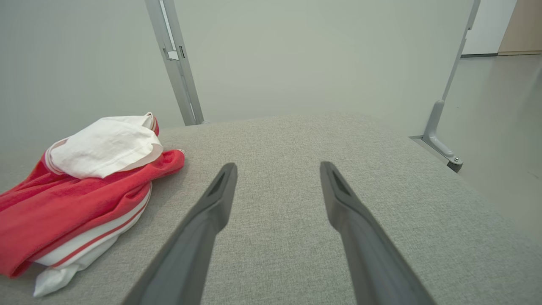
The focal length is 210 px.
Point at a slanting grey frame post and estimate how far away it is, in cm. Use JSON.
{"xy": [178, 66], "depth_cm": 68.1}
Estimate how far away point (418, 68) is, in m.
0.76
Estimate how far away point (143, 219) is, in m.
0.24
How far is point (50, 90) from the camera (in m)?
0.66
